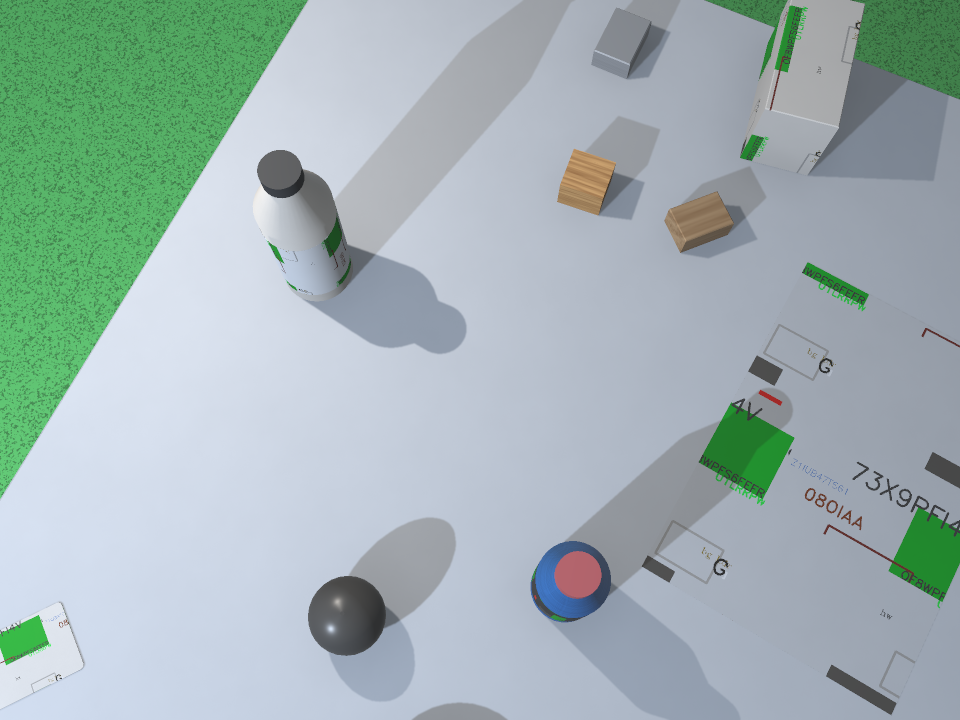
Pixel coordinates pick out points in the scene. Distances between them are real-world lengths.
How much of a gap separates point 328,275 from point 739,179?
1.203ft

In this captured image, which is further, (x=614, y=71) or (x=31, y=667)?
(x=614, y=71)

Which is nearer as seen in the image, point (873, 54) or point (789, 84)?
point (789, 84)

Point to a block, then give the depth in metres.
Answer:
(698,221), 0.828 metres

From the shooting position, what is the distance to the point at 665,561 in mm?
769

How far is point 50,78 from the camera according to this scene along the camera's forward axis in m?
1.627

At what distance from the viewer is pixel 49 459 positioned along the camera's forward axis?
79.1 centimetres

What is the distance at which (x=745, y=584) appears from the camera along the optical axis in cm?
76.4

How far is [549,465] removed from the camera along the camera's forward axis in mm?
791

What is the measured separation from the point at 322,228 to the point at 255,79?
3.318ft

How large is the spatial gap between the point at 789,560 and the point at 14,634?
59.4 centimetres

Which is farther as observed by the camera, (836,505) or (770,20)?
(770,20)

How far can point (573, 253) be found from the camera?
0.846 m

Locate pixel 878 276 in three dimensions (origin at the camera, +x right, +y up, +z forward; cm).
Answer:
(33.7, 7.1, 84.0)

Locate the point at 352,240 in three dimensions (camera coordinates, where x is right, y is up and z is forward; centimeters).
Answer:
(-10.9, 10.2, 84.9)

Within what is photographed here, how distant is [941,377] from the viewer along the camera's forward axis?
814 mm

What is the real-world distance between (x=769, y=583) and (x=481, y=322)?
0.307m

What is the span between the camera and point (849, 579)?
2.511ft
